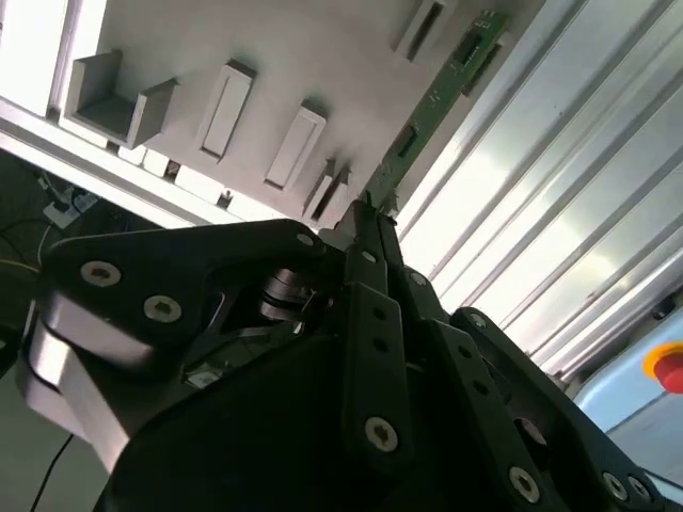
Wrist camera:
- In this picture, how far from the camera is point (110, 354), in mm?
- approximately 70 millimetres
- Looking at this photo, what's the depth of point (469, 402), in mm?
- approximately 80 millimetres
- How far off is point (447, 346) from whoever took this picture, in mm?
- approximately 95 millimetres
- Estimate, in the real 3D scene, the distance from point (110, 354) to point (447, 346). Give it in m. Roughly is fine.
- approximately 0.07 metres
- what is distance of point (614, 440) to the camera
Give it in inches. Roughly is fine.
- approximately 14 inches
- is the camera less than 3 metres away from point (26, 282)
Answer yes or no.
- yes
